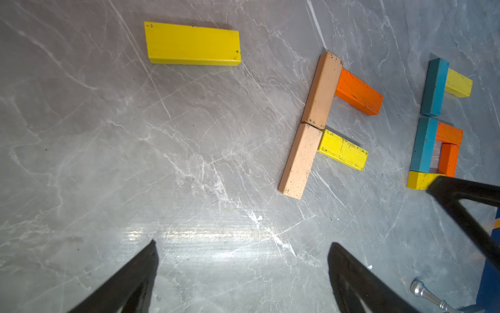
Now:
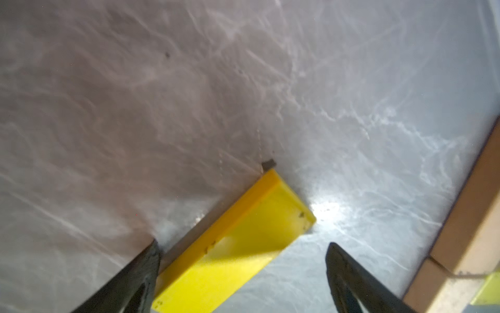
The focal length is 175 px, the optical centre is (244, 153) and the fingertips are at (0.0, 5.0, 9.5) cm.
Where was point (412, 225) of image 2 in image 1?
[291, 98]
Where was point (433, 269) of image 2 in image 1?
[301, 125]
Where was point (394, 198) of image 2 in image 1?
[283, 77]
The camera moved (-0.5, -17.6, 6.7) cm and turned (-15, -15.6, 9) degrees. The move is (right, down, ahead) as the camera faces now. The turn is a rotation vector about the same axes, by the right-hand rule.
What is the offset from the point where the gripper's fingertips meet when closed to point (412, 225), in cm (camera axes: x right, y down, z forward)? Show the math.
Same point in image 1: (291, 98)
Lens distortion: small
Corrected for the turn = (291, 98) rotated by (15, 15.6, -9) degrees = (343, 17)
Disparity in y = 17 - 225 = -208 px
Pixels from centre = 17 - 153 = -136 px
Depth = (focal length * move down - pixels from centre * move ahead) / disparity = (175 * (-17.6) - (-136) * 6.7) / (-208) = (-3080 - (-911.2)) / (-208) = -2168.8 / (-208) = 10.4 cm
Right of the camera: about 10.0 cm
Down from the camera: about 4.0 cm
From the fingertips = (right, down, depth) - fingertips = (10.0, 4.0, 10.4) - (0.0, 5.0, 9.5) = (10.0, -1.0, 0.9) cm
Between the fingers? no
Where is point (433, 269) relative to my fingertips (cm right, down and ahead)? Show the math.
Same point in image 1: (301, 125)
Lens distortion: small
Corrected for the turn = (301, 125) rotated by (15, 15.6, -9) degrees = (359, 51)
Disparity in y = 51 - 269 = -218 px
Pixels from centre = 51 - 153 = -102 px
Depth = (focal length * move down - pixels from centre * move ahead) / disparity = (175 * (-17.6) - (-102) * 6.7) / (-218) = (-3080 - (-683.4)) / (-218) = -2396.6 / (-218) = 11.0 cm
Right of the camera: about 11.9 cm
Down from the camera: about 6.8 cm
From the fingertips = (right, down, depth) - fingertips = (11.9, 6.8, 11.0) - (0.0, 5.0, 9.5) = (11.9, 1.8, 1.5) cm
Between the fingers? no
